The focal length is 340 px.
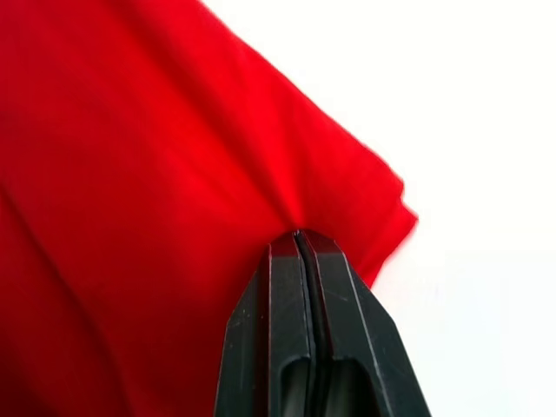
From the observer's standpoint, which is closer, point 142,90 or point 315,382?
point 315,382

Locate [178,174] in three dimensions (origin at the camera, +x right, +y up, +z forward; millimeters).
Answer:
(-27, 9, 91)

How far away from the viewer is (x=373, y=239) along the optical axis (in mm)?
96

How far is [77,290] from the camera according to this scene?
86 mm

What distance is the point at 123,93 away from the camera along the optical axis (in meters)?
0.092

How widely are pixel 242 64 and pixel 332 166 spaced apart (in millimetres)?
38

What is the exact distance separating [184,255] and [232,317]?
0.103 feet

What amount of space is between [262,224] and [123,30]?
0.066 meters

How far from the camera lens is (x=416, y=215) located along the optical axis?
10.7cm

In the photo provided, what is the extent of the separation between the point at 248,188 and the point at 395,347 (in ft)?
0.180

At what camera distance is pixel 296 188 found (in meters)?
0.094

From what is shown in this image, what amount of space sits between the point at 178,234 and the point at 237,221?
0.016 metres

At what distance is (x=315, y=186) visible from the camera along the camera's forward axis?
0.095 metres

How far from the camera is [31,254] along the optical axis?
8.9 centimetres

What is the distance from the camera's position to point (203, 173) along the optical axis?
9.3 cm

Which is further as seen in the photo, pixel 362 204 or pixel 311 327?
pixel 362 204

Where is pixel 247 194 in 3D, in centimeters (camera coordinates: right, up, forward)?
(-0.9, 0.4, 9.5)

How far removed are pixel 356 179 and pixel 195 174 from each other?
45 millimetres

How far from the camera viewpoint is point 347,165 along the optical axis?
9.6 centimetres

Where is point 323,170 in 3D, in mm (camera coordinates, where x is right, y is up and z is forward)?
(13, 10, 95)

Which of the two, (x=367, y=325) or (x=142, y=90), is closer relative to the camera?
(x=367, y=325)
